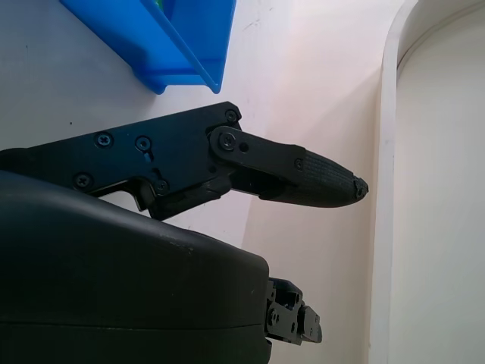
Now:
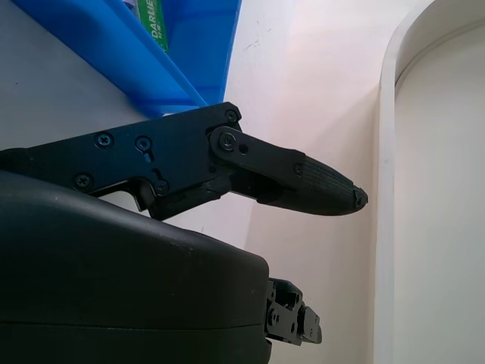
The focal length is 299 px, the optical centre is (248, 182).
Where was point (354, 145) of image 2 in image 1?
[355, 127]
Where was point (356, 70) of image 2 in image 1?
[358, 52]
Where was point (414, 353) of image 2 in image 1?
[411, 329]
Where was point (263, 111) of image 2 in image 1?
[264, 91]
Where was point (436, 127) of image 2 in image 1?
[438, 109]
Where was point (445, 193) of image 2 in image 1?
[445, 175]
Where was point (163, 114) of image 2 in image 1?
[166, 87]
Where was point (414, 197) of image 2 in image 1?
[414, 179]
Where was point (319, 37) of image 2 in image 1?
[321, 18]
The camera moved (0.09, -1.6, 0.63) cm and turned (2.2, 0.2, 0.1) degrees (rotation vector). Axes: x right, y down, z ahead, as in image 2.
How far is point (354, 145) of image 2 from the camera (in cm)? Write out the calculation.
Same point in image 1: (355, 127)
Lens distortion: small
Without the rotation = (355, 127) rotated by (-2.2, -0.2, -0.1) degrees = (353, 139)
Disparity in y = 139 - 145 = -6 px, too small to triangulate
Depth ~ 77.7 cm
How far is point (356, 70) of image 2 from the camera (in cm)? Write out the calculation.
Same point in image 1: (358, 52)
Lens distortion: small
Without the rotation = (358, 52) rotated by (-2.2, -0.2, -0.1) degrees = (355, 65)
Disparity in y = 65 - 70 = -5 px, too small to triangulate
Depth ~ 84.8 cm
